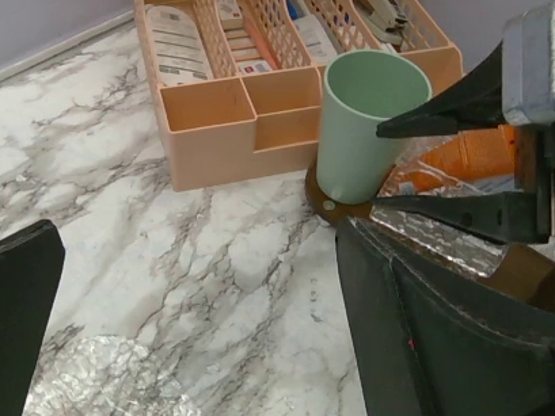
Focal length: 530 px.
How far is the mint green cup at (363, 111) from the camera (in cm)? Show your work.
Physical span: about 13.9 cm
Edges: (322, 189), (394, 54)
Span in pixels = sqrt((394 - 322)^2 + (189 - 54)^2) = 153 px
Distance = focal length * physical span / span in pixels = 530 * 13.9 / 153 = 48.2 cm
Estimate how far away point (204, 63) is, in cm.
66.0
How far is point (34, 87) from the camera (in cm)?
64.7
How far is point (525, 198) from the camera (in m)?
0.240
